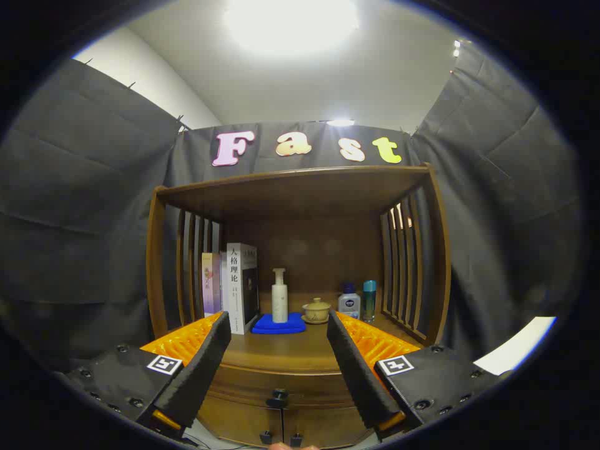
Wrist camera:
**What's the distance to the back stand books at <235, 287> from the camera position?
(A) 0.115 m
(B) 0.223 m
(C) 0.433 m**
(C) 0.433 m

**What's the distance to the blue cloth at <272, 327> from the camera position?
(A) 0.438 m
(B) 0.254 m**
(A) 0.438 m

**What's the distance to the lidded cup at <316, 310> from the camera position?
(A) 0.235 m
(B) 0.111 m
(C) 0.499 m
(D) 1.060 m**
(C) 0.499 m

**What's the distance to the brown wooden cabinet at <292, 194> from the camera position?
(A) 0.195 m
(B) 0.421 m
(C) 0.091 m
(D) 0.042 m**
(B) 0.421 m

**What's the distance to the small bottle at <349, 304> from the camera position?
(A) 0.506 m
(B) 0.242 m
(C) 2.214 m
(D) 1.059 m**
(A) 0.506 m

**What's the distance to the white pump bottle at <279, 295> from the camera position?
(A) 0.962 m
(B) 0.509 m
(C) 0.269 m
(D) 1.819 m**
(B) 0.509 m

